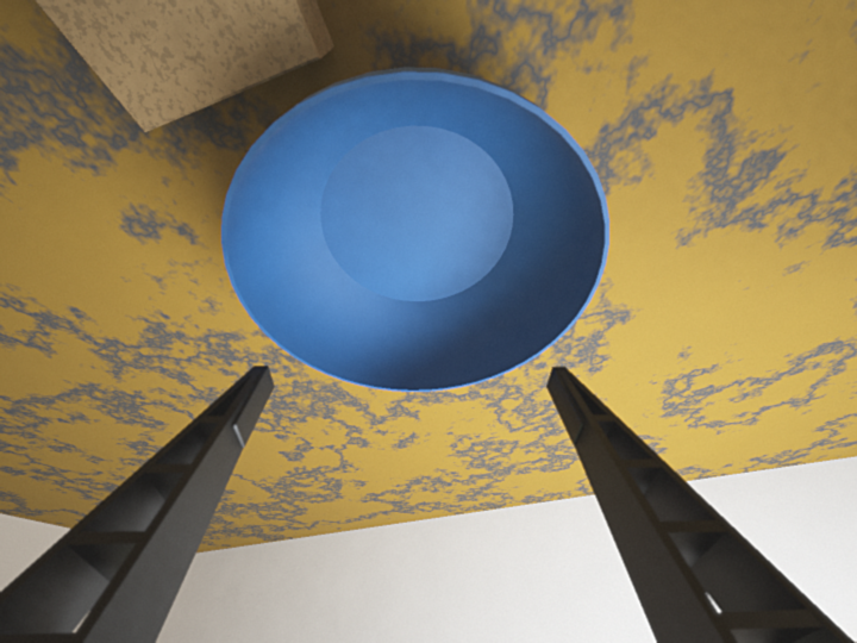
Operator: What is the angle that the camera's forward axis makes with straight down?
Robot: roughly 46 deg
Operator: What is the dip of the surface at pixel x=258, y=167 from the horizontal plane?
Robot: roughly 78 deg
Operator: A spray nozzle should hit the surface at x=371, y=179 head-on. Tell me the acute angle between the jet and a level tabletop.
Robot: roughly 90 deg
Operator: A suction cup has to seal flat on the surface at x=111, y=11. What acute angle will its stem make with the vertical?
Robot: roughly 0 deg
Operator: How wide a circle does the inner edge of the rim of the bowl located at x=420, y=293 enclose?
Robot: roughly 15.5 cm
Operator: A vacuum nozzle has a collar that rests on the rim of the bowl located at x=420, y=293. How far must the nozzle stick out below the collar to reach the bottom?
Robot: roughly 5.2 cm
